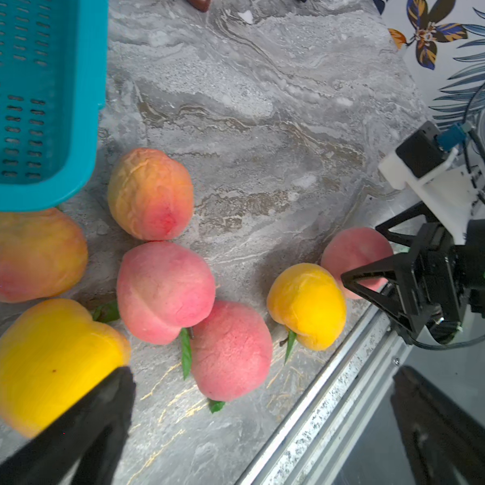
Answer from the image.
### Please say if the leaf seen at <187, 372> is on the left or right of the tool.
The answer is left.

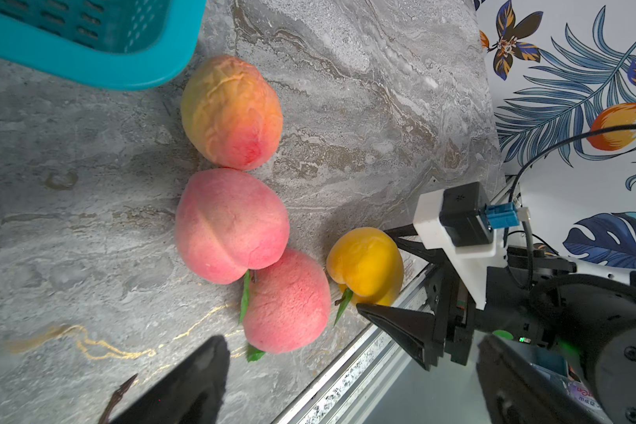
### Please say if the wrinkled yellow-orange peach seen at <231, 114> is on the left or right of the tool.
The answer is left.

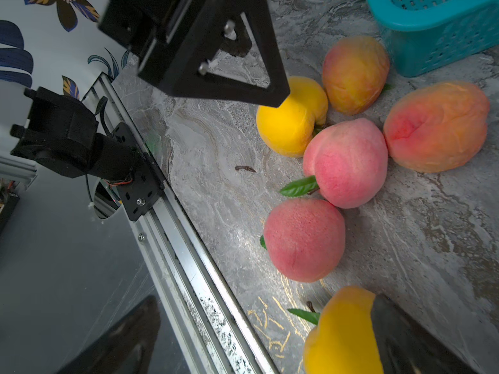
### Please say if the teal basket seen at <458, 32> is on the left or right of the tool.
The answer is right.

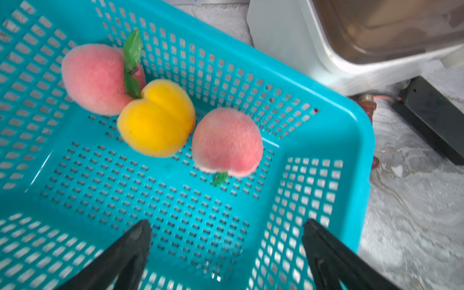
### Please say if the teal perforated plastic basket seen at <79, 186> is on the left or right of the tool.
The answer is left.

